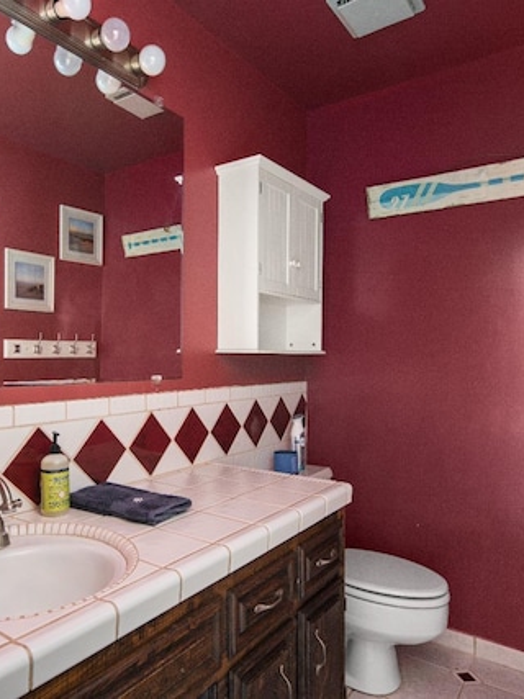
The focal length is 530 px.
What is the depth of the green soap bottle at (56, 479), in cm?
137.5
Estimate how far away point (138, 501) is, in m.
1.377
